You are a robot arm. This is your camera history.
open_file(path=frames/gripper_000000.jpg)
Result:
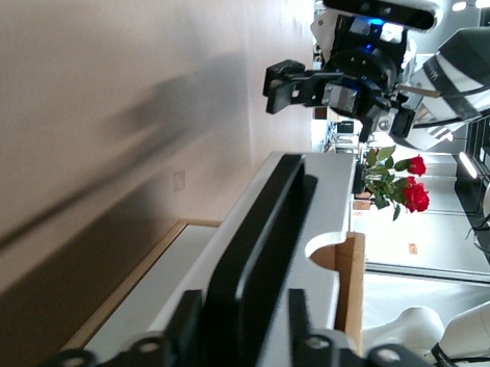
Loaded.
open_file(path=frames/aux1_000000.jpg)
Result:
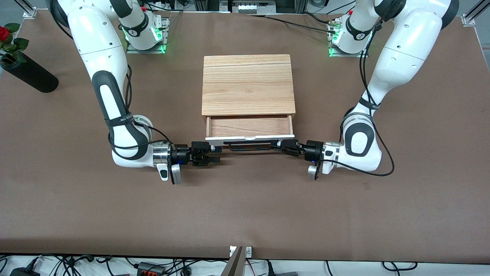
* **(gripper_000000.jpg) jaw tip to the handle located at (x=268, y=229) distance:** 1.8 inches
